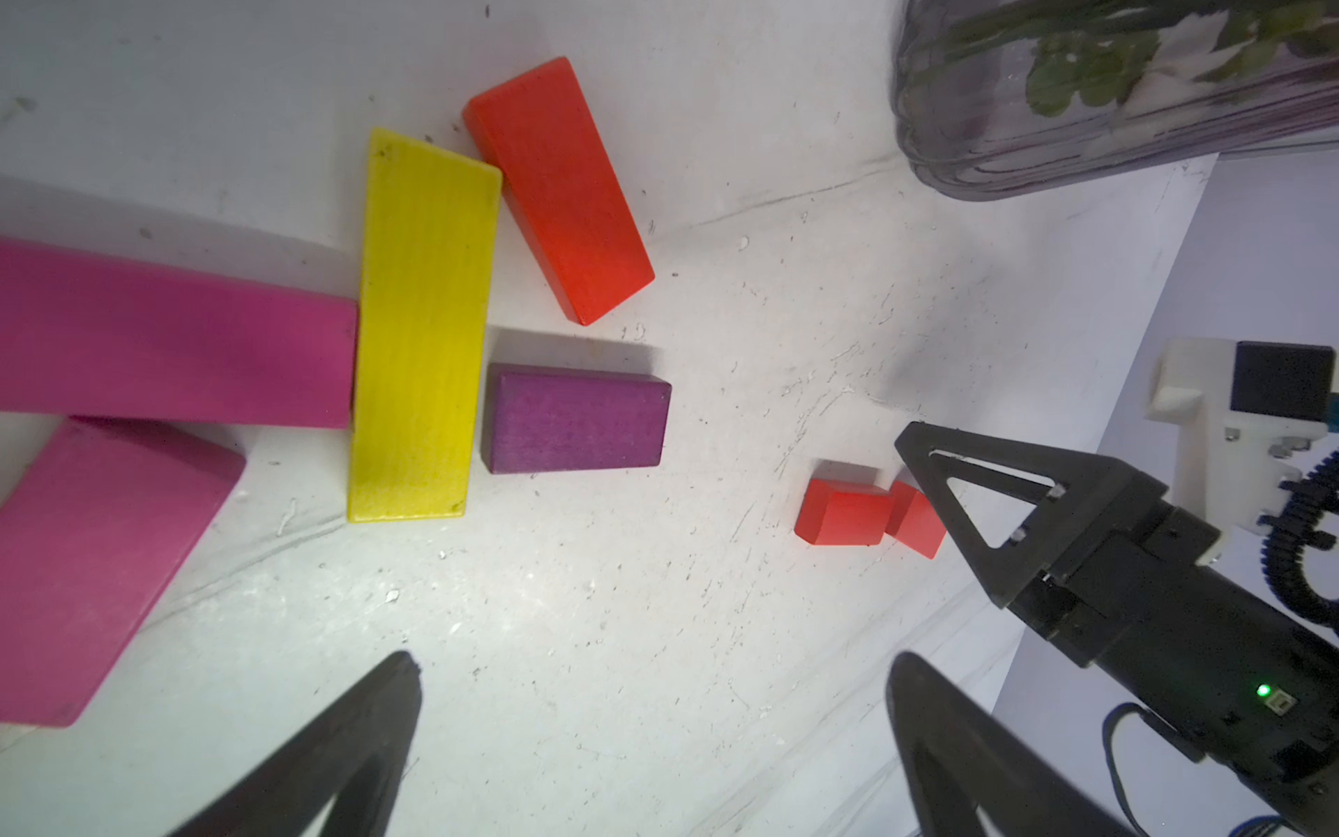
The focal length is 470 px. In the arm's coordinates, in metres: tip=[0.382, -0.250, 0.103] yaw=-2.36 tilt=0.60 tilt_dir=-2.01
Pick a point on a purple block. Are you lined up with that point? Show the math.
Purple block: pixel (574, 420)
Going straight down, the gripper lands at: (532, 512)
Gap right in the image ~ 0.011 m
Gap up in the image ~ 0.033 m
Image right, in the arm's axes = (cos(yaw), sin(yaw)) = (cos(-2.36), sin(-2.36)) = (-0.710, -0.704)
Image up, in the arm's axes = (-sin(yaw), cos(yaw)) = (0.704, -0.710)
Move = gap right * image right + gap up * image up = 0.011 * (-0.710, -0.704) + 0.033 * (0.704, -0.710) = (0.015, -0.031) m
Target = tip + move = (0.382, -0.250) + (0.015, -0.031) = (0.397, -0.281) m
Distance to move = sqrt(0.015**2 + (-0.031)**2) = 0.034 m
Lined up (within 0.02 m)? 0.034 >= 0.02, so no
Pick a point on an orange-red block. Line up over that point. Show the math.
Orange-red block: pixel (532, 123)
Going straight down, the gripper lands at: (532, 512)
Gap right in the image ~ 0.003 m
Gap up in the image ~ 0.108 m
Image right, in the arm's axes = (cos(yaw), sin(yaw)) = (cos(-2.36), sin(-2.36)) = (-0.710, -0.704)
Image up, in the arm's axes = (-sin(yaw), cos(yaw)) = (0.704, -0.710)
Move = gap right * image right + gap up * image up = 0.003 * (-0.710, -0.704) + 0.108 * (0.704, -0.710) = (0.074, -0.079) m
Target = tip + move = (0.382, -0.250) + (0.074, -0.079) = (0.456, -0.329) m
Distance to move = sqrt(0.074**2 + (-0.079)**2) = 0.108 m
Lined up to begin with (within 0.02 m)? 0.108 >= 0.02, so no
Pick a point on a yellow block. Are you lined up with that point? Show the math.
Yellow block: pixel (434, 193)
Going straight down, the gripper lands at: (532, 512)
Gap right in the image ~ -0.021 m
Gap up in the image ~ 0.091 m
Image right, in the arm's axes = (cos(yaw), sin(yaw)) = (cos(-2.36), sin(-2.36)) = (-0.710, -0.704)
Image up, in the arm's axes = (-sin(yaw), cos(yaw)) = (0.704, -0.710)
Move = gap right * image right + gap up * image up = -0.021 * (-0.710, -0.704) + 0.091 * (0.704, -0.710) = (0.079, -0.050) m
Target = tip + move = (0.382, -0.250) + (0.079, -0.050) = (0.461, -0.300) m
Distance to move = sqrt(0.079**2 + (-0.050)**2) = 0.093 m
Lined up (within 0.02 m)? 0.093 >= 0.02, so no
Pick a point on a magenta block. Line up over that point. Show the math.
Magenta block: pixel (123, 338)
Going straight down, the gripper lands at: (532, 512)
Gap right in the image ~ -0.079 m
Gap up in the image ~ 0.063 m
Image right, in the arm's axes = (cos(yaw), sin(yaw)) = (cos(-2.36), sin(-2.36)) = (-0.710, -0.704)
Image up, in the arm's axes = (-sin(yaw), cos(yaw)) = (0.704, -0.710)
Move = gap right * image right + gap up * image up = -0.079 * (-0.710, -0.704) + 0.063 * (0.704, -0.710) = (0.100, 0.011) m
Target = tip + move = (0.382, -0.250) + (0.100, 0.011) = (0.482, -0.239) m
Distance to move = sqrt(0.100**2 + 0.011**2) = 0.101 m
Lined up to begin with (within 0.02 m)? 0.101 >= 0.02, so no
